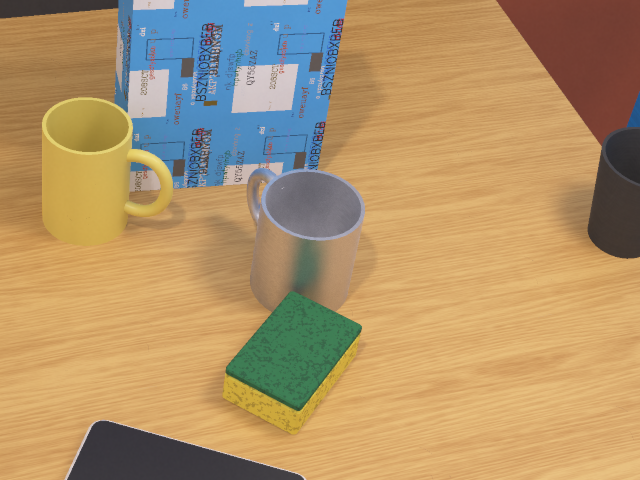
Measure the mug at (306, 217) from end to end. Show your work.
Real size ≈ 9.8 cm
Endpoints: (306, 169), (306, 297)
Size in pixels = 297 − 169 = 128 px
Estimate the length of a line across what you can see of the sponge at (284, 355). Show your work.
Real size ≈ 6.8 cm
Endpoints: (254, 333), (329, 389)
Size in pixels = √((329 − 254)² + (389 − 333)²) = 94 px
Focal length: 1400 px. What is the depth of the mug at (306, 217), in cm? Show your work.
Distance = focal length × real size / size in pixels = 1400 × 9.8 / 128 = 107.2 cm
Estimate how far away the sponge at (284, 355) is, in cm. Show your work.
Distance = focal length × real size / size in pixels = 1400 × 6.8 / 94 = 101.3 cm
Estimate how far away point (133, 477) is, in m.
0.939
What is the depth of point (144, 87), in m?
1.079
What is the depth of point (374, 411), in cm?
101.9
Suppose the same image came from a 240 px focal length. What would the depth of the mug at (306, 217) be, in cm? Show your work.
Distance = focal length × real size / size in pixels = 240 × 9.8 / 128 = 18.4 cm
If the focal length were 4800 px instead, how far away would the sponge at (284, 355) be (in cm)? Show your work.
Distance = focal length × real size / size in pixels = 4800 × 6.8 / 94 = 347.2 cm
